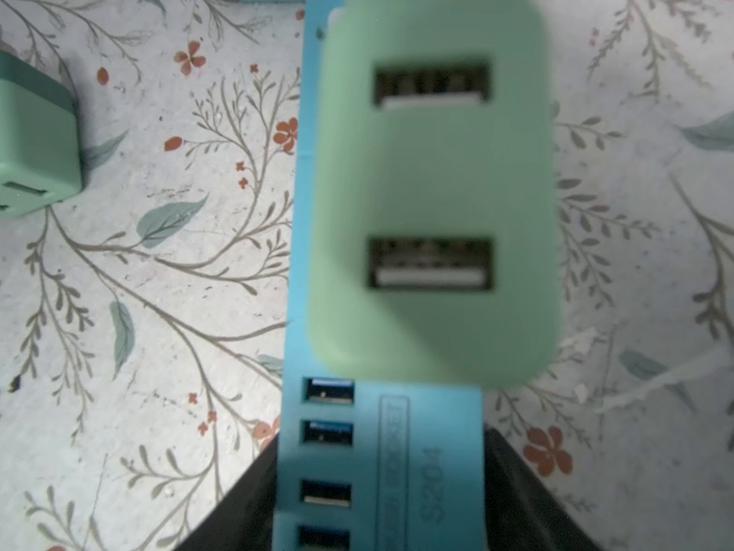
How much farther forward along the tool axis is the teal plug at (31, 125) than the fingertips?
Close to 2.5 in.
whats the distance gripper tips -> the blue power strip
The gap is 1.2 in.
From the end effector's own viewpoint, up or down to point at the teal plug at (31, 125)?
Up, in its own frame.
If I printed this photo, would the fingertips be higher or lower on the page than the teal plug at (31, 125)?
The fingertips are lower in the photo.
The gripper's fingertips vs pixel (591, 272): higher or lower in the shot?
In the shot, the gripper's fingertips appear lower than pixel (591, 272).
